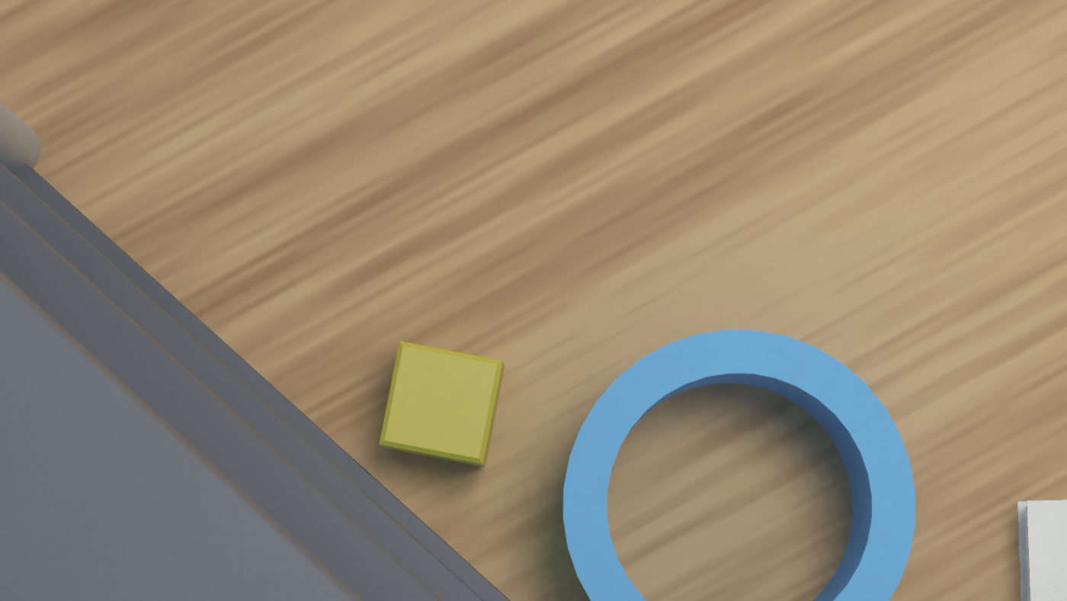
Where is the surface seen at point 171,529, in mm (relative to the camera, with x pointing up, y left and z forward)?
(-29, 46, 326)

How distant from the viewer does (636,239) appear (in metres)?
0.793

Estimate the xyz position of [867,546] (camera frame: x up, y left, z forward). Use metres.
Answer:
(-0.070, -0.095, 0.736)

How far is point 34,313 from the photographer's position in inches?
12.94

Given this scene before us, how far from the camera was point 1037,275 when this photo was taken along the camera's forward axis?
791 millimetres

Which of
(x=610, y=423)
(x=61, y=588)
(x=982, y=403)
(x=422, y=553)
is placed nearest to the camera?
(x=61, y=588)

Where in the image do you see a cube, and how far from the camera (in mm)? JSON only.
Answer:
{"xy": [442, 403], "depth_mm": 757}

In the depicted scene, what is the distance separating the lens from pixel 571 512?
2.419ft

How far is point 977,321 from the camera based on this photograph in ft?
2.591

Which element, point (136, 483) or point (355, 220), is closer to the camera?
point (136, 483)

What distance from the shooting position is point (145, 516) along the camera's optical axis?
326mm

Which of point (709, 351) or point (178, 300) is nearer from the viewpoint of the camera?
point (709, 351)

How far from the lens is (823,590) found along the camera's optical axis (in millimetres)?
778

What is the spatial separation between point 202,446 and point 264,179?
1.069ft

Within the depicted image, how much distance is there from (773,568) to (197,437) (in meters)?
0.340

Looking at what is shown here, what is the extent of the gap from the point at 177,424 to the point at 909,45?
383 mm

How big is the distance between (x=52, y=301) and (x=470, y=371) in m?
0.289

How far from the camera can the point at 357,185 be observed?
31.30 inches
